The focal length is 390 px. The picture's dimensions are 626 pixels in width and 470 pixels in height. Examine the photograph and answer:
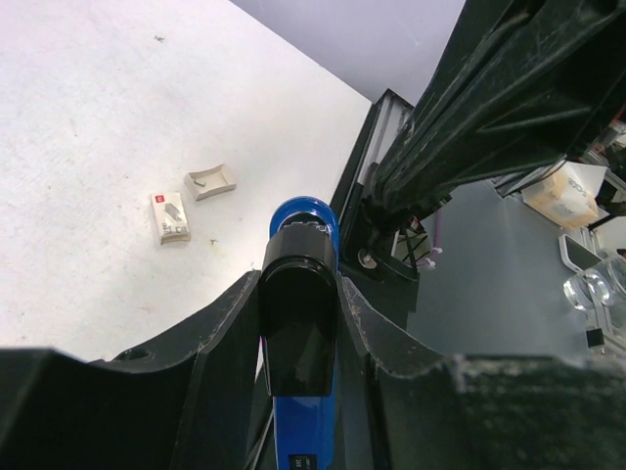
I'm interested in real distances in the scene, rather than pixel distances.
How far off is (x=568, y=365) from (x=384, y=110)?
71.7 centimetres

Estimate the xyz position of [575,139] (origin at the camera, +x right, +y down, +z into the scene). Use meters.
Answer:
(0.100, -0.038, 0.143)

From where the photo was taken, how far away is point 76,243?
0.36m

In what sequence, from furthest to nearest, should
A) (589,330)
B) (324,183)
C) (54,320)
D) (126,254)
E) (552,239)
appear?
(552,239) > (589,330) > (324,183) > (126,254) > (54,320)

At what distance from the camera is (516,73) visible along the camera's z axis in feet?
0.37

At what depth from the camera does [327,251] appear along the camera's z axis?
0.14 metres

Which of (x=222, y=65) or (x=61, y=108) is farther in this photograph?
(x=222, y=65)

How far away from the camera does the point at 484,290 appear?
0.61 metres

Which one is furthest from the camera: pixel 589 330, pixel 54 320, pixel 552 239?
pixel 552 239

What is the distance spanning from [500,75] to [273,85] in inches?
20.75

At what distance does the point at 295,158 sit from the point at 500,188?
45.2cm

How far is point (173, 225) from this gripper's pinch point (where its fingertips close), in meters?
0.28

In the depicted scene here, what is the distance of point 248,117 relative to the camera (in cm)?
53.7

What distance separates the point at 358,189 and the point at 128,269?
1.095 feet

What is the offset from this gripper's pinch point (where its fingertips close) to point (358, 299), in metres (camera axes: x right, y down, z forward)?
(0.019, 0.001, -0.032)

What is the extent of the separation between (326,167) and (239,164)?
0.443ft

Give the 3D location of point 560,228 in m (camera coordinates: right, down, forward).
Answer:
(0.534, -0.023, 0.813)

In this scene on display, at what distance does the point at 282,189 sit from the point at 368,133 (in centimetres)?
22.7

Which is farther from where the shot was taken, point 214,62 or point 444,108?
point 214,62

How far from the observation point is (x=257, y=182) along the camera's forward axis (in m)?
0.49

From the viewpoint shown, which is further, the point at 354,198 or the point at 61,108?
the point at 354,198

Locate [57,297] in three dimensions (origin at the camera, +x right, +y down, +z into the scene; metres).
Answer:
(-0.221, 0.050, 0.332)

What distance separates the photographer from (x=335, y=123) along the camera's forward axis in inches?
24.42

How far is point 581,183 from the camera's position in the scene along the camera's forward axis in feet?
2.50

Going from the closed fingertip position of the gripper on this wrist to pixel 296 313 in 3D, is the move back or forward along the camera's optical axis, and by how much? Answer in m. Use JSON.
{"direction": "back", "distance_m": 0.049}

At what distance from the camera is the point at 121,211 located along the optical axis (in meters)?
0.39

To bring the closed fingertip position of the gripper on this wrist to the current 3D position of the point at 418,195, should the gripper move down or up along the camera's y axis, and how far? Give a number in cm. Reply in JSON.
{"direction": "up", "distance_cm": 3.2}
